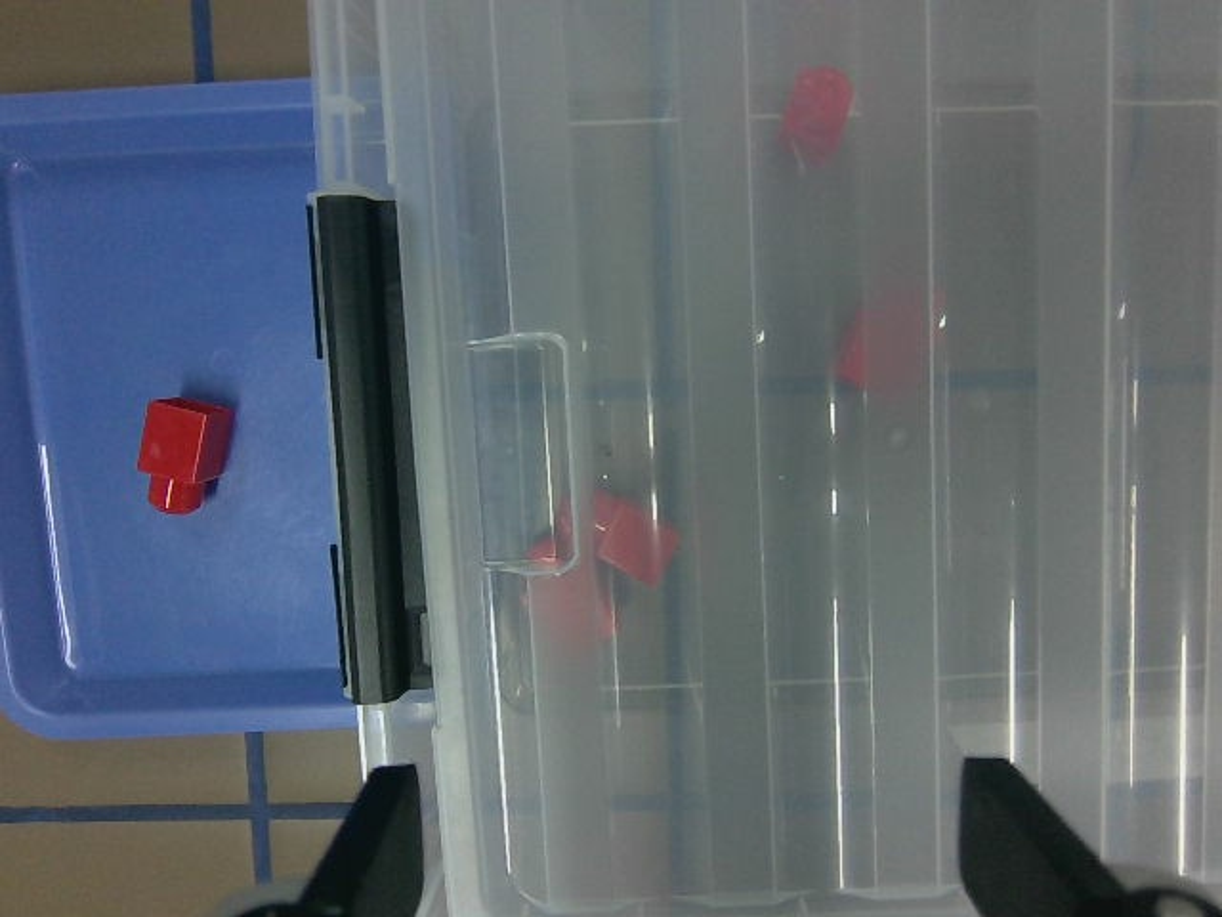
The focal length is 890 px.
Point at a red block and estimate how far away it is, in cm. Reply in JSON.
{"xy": [184, 447], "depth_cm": 45.5}
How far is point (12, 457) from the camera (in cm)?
47.3
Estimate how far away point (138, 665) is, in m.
0.498
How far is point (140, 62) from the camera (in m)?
0.461
